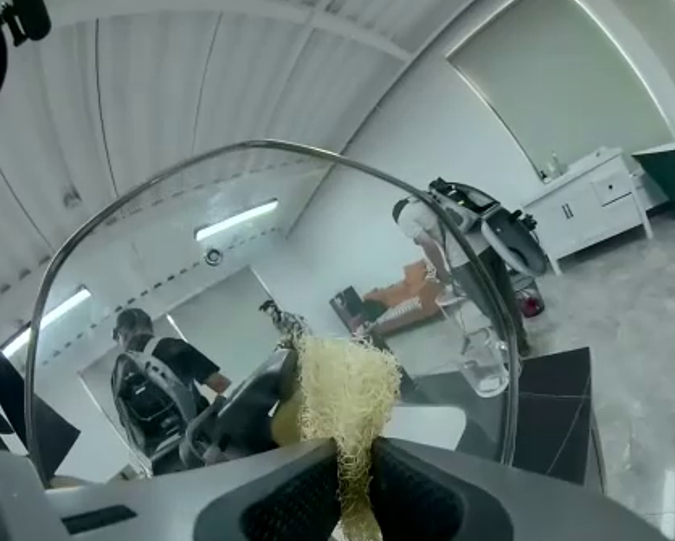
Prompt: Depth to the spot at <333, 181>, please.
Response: 13.0 ft

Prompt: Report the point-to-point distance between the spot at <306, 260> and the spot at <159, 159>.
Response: 10.7 ft

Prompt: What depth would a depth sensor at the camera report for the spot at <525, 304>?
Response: 5.3 ft

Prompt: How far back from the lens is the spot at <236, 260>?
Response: 14.9 ft

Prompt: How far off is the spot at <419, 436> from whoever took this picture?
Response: 1.2 ft

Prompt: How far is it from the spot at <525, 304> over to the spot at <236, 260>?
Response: 14.7 ft

